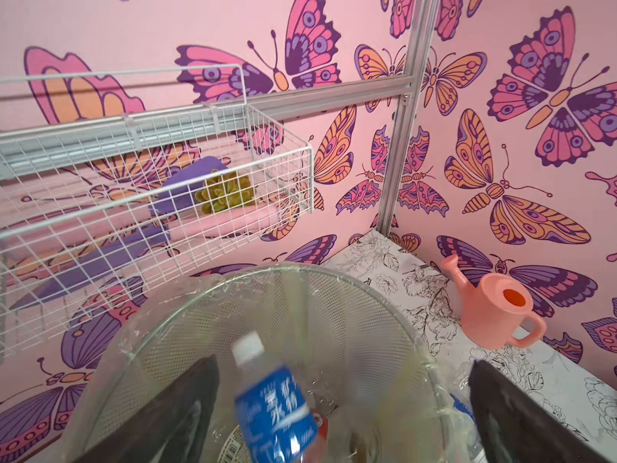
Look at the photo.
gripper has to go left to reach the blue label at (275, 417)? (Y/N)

Y

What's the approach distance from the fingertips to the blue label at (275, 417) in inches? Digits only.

3.1

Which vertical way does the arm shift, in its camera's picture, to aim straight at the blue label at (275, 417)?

down

